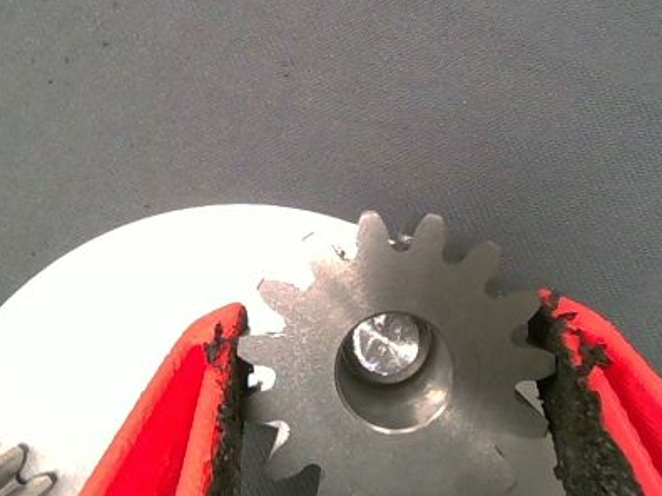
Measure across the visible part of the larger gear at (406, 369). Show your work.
Physical size ≈ 3.7 cm
Endpoints: (249, 398), (533, 347)
Size in pixels = sqrt((533 - 249)^2 + (398 - 347)^2) = 289 px
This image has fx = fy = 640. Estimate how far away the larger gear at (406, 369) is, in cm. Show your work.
Depth = focal length * physical size / size in pixels = 640 * 3.7 / 289 = 8.2 cm
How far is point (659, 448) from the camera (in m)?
0.068
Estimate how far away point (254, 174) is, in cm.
14.2
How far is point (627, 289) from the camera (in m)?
0.139
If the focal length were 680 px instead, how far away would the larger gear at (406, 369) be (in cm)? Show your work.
Depth = focal length * physical size / size in pixels = 680 * 3.7 / 289 = 8.7 cm
